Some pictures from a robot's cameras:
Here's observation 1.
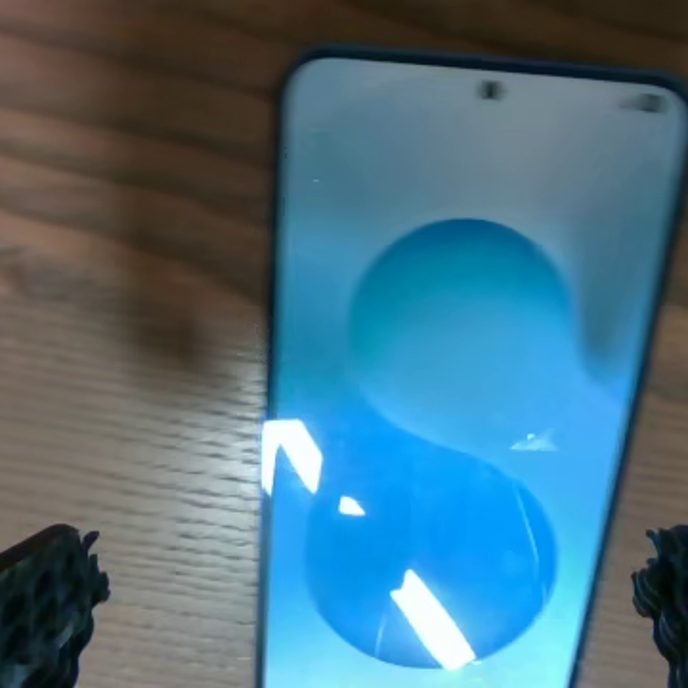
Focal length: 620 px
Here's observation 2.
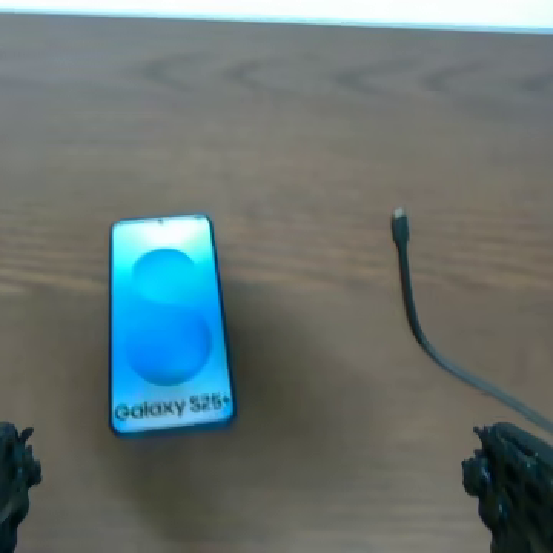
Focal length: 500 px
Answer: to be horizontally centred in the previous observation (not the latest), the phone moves left.
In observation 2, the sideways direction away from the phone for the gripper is right.
